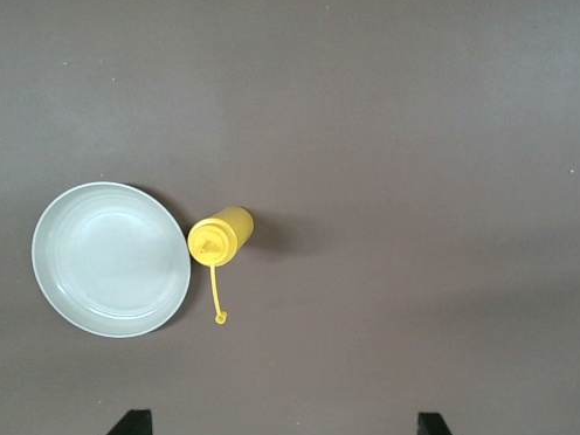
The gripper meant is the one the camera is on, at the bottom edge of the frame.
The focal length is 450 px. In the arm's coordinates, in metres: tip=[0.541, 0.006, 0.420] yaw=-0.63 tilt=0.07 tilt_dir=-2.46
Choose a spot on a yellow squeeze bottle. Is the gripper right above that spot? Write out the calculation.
Yellow squeeze bottle: pixel (221, 237)
Going straight down, the gripper lands at: (312, 245)
Error right in the image: about -0.080 m
Error up in the image: about 0.032 m
Image right, in the arm's axes = (cos(yaw), sin(yaw)) = (cos(-0.63), sin(-0.63)) = (0.808, -0.589)
Image up, in the arm's axes = (-sin(yaw), cos(yaw)) = (0.589, 0.808)
Move = error right * image right + error up * image up = -0.080 * (0.808, -0.589) + 0.032 * (0.589, 0.808) = (-0.046, 0.073) m
Target = tip + move = (0.541, 0.006) + (-0.046, 0.073) = (0.495, 0.079) m
Length of the move = sqrt((-0.046)^2 + 0.073^2) = 0.086 m
Lined up (within 0.02 m)? 0.086 >= 0.02, so no
